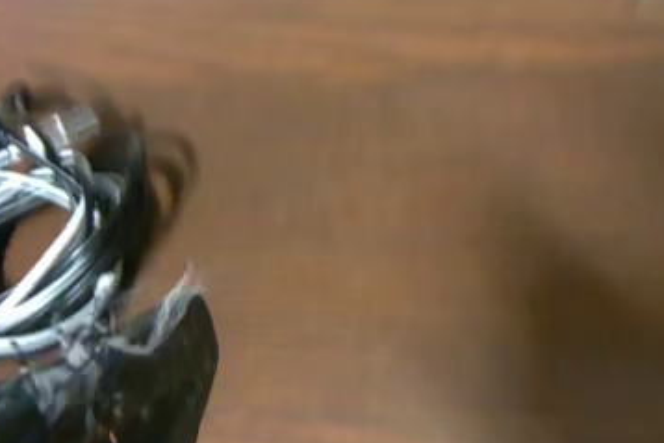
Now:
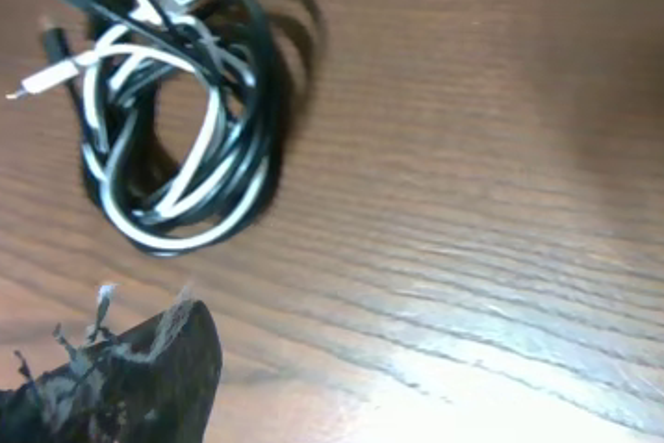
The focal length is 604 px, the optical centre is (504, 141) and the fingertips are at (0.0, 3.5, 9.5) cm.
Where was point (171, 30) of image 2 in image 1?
[51, 155]
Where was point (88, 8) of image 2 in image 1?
out of view
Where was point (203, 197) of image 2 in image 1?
[47, 296]
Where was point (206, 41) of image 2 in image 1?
[83, 166]
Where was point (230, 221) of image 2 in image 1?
[75, 319]
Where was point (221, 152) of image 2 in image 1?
[77, 253]
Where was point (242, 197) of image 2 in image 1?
[90, 297]
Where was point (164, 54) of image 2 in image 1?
[36, 180]
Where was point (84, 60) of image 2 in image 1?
out of view
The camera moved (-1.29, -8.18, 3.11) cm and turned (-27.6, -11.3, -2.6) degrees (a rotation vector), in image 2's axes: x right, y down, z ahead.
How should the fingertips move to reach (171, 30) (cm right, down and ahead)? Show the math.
In image 1: (51, 155)
Lens distortion: small
Corrected for the turn = (51, 155) rotated by (27.6, 11.3, 2.6) degrees = (184, -159)
Shift in y = -159 - 30 = -189 px
Pixels from centre = -159 - 141 = -300 px
Depth = (focal length * move down - pixels from centre * move ahead) / shift = (604 * (-8.18) - (-300) * 3.11) / (-189) = (-4940.72 - (-933)) / (-189) = -4007.72 / (-189) = 21.2 cm
Right of the camera = (x - centre x) * depth / focal length = (171 - 504) * 21.2 / 604 = -11.7 cm
Down from the camera = (y - centre y) * depth / focal length = (30 - 141) * 21.2 / 604 = -3.9 cm
Offset = (right, down, depth) - fingertips = (-11.7, -3.9, 21.2) - (0.0, 3.5, 9.5) = (-11.7, -7.4, 11.7) cm
Between the fingers? no
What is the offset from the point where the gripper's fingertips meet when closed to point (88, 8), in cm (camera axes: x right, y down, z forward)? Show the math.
In image 1: out of view, so can't triangulate
Depth: about 19.8 cm
Right of the camera: about -13.8 cm
Down from the camera: about -4.4 cm
Offset = (right, down, depth) - fingertips = (-13.8, -4.4, 19.8) - (0.0, 3.5, 9.5) = (-13.8, -7.9, 10.3) cm
Between the fingers? no
